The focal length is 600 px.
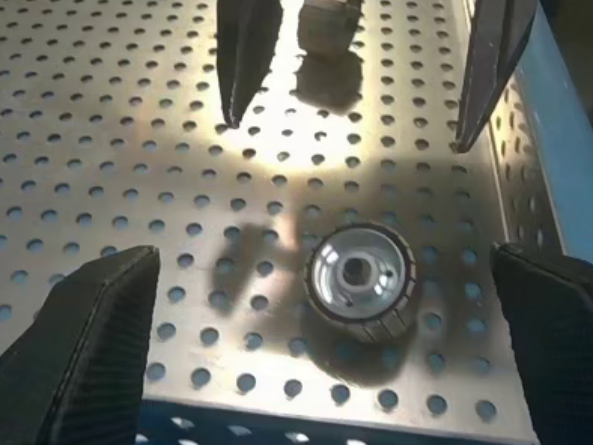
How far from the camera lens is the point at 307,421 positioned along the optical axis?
0.15 meters

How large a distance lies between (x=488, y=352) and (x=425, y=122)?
0.12m

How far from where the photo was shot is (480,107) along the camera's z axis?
0.17 m

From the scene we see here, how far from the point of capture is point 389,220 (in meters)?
0.23

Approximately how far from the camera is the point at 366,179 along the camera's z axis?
0.25 metres

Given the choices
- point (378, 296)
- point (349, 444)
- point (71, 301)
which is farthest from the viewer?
point (378, 296)

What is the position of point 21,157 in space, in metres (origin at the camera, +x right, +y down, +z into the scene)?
(-0.121, -0.029, 0.254)

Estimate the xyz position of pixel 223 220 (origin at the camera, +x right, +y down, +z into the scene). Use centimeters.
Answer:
(-2.9, -0.1, 23.1)

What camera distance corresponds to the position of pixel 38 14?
33.1cm

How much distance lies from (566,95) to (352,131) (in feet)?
0.32

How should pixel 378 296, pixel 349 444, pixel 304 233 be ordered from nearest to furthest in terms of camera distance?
pixel 349 444 → pixel 378 296 → pixel 304 233

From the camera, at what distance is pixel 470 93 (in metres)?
0.17

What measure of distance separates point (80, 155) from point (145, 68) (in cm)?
6.8

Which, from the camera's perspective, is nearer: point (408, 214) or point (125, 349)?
point (125, 349)

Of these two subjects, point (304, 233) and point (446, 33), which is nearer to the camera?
point (304, 233)

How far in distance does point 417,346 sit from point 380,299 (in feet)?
0.09

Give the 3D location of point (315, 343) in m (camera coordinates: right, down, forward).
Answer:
(0.006, 0.040, 0.196)

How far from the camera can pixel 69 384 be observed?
6.4 centimetres

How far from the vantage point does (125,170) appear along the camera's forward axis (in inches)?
9.80

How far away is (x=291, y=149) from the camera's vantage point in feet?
0.85

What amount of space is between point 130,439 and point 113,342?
0.02 metres

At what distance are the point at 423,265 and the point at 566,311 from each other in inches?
5.34

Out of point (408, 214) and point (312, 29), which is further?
point (312, 29)
